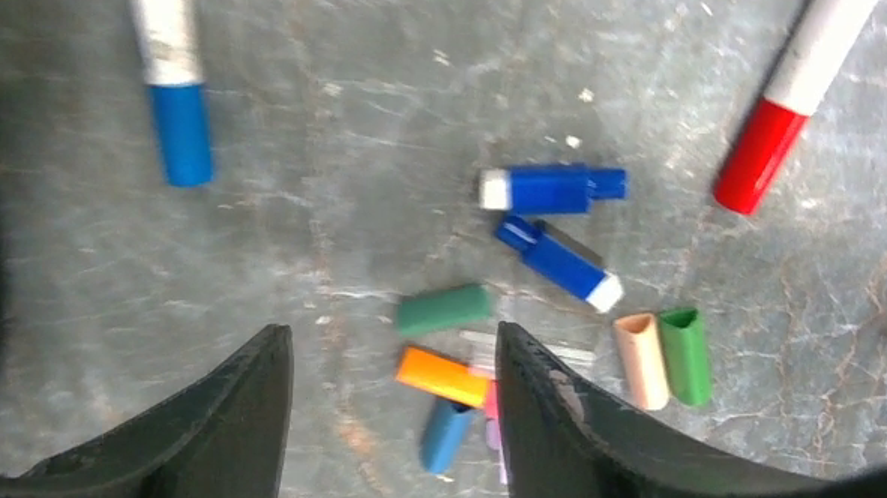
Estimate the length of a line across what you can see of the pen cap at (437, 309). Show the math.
True span ≈ 3.2 cm
Edge pixels: (395, 320), (489, 297)
Span in pixels = √((489 - 395)² + (320 - 297)²) = 97 px
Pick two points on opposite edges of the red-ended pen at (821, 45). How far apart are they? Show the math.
True span ≈ 1.4 cm
Edge pixels: (794, 30), (843, 58)
Span in pixels = √((843 - 794)² + (58 - 30)²) = 56 px
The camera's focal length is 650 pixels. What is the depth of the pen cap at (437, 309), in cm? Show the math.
Distance = focal length × true span / span in pixels = 650 × 3.2 / 97 = 21.4 cm
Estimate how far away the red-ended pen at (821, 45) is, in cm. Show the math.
Distance = focal length × true span / span in pixels = 650 × 1.4 / 56 = 16.2 cm
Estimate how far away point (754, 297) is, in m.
0.20
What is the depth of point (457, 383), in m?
0.22
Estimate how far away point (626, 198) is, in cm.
19.2
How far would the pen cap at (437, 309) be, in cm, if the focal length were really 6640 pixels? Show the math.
Distance = focal length × true span / span in pixels = 6640 × 3.2 / 97 = 219.1 cm
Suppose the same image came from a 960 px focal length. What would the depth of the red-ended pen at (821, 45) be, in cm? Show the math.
Distance = focal length × true span / span in pixels = 960 × 1.4 / 56 = 24.0 cm
